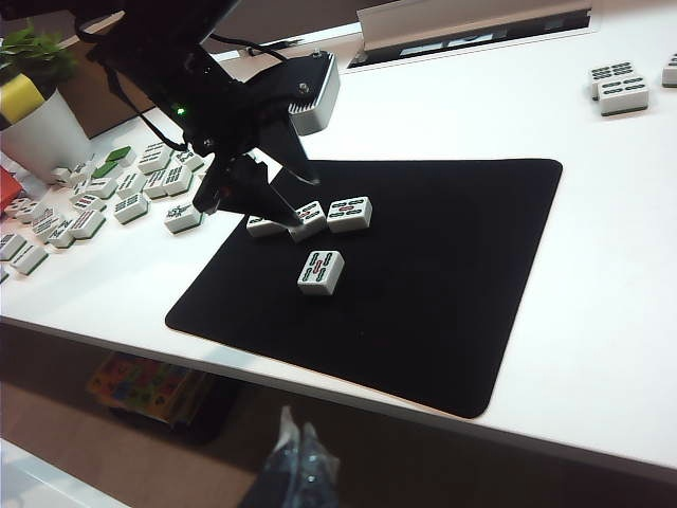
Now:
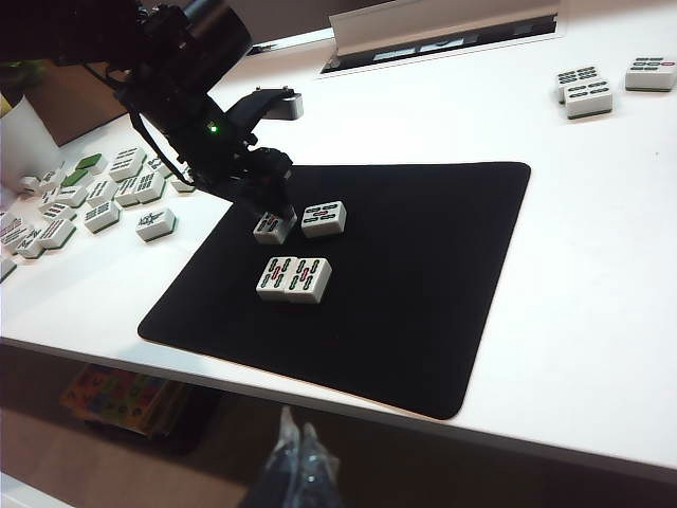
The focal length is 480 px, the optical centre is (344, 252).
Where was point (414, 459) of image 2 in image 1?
[432, 458]
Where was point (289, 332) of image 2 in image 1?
[313, 326]
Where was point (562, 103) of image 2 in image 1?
[595, 99]
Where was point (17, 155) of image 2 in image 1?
[49, 146]
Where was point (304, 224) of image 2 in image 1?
[329, 219]
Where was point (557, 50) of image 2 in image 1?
[591, 45]
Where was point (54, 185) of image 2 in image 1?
[84, 177]
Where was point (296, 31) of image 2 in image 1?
[323, 25]
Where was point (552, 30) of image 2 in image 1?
[586, 24]
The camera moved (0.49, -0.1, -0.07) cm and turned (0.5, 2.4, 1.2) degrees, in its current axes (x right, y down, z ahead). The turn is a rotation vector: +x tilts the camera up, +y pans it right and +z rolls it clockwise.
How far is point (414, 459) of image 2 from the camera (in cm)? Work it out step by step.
Same point in image 1: (432, 458)
Lens distortion: small
With the camera's turn undone = (432, 458) rotated by (-0.5, -2.4, -1.2) degrees = (416, 460)
Parallax in x = 416 - 414 = 2 px, too small to triangulate
Depth ≈ 113.8 cm
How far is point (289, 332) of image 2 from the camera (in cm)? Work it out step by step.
Same point in image 1: (313, 326)
Lens distortion: small
With the camera's turn undone = (313, 326) rotated by (-0.5, -2.4, -1.2) degrees = (294, 331)
Parallax in x = 294 - 289 = 5 px, too small to triangulate
Depth ≈ 45.6 cm
